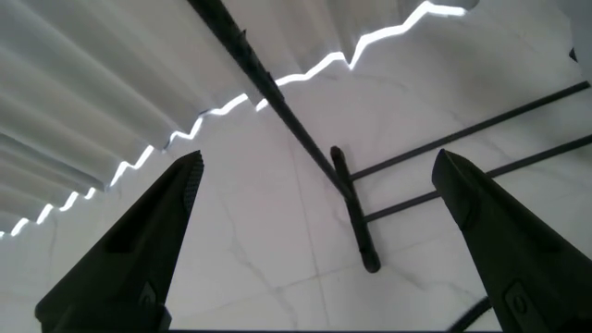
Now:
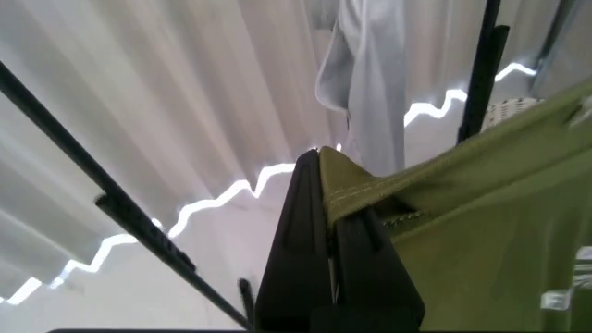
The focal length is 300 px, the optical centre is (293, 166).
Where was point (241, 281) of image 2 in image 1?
[335, 149]
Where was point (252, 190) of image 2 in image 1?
[348, 60]
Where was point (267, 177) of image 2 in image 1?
[364, 46]
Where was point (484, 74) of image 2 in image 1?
out of view
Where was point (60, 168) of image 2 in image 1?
[148, 32]
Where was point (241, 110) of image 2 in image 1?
out of view
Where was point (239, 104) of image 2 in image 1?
out of view
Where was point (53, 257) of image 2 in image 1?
[157, 131]
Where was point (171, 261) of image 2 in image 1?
[257, 73]
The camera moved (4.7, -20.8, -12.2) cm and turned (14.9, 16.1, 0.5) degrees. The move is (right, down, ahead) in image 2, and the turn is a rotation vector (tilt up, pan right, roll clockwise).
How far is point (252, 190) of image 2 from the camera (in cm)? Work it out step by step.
Match in image 1: (348, 60)
Lens distortion: small
Without the rotation = (348, 60) rotated by (-14.9, -16.1, -0.5) degrees = (261, 143)
Disparity in y = 143 - 190 = -47 px
Pixels from centre = 143 - 166 = -23 px
Depth = (focal length × move down - pixels from centre × move ahead) / disparity = (300 × (-20.8) - (-23) × (-12.2)) / (-47) = (-6240 - 280.6) / (-47) = -6520.6 / (-47) = 138.7 cm
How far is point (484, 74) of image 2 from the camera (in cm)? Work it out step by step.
Match in image 1: out of view, so can't triangulate
Estimated depth ≈ 58.7 cm
